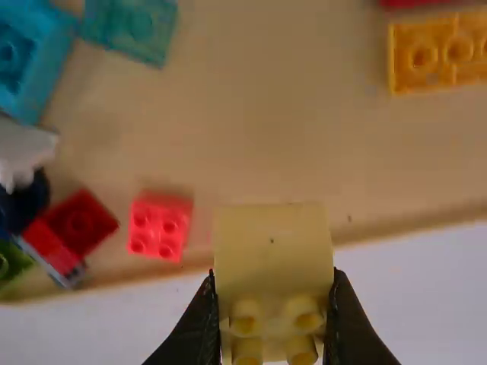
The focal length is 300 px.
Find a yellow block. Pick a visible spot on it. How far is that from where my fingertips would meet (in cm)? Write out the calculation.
Where the fingertips would meet: pixel (251, 293), depth ≈ 9.5 cm
Yellow block: pixel (440, 53), depth ≈ 13.6 cm
Ahead = object depth - fingertip depth = 13.6 - 9.5 = 4.1 cm
Right of the fingertips ≈ 8.8 cm
Down from the fingertips ≈ -9.6 cm
Distance = sqrt(ahead^2 + right^2 + down^2) = sqrt(4.1^2 + 8.8^2 + (-9.6)^2) = 13.7 cm
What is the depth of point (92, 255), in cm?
19.5
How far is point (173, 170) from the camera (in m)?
0.179
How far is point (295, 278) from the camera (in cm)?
8.1
